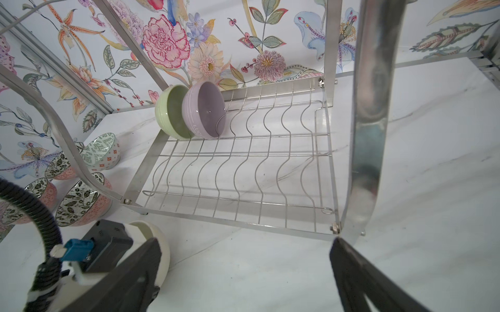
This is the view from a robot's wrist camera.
Query: To keep away from the dish rack at (256, 178), should the gripper head left or head right?
Result: left
Query: Does the pale green bowl at (169, 119) show up to the left of the hand in the frame?
Result: yep
Query: With respect to the picture, does the dish rack at (256, 178) head down or up to reach the pale green bowl at (169, 119)?
Result: up
Query: Does moving the gripper forward 100mm result in the fingertips stopping short of the dish rack at (256, 178)?
Result: yep
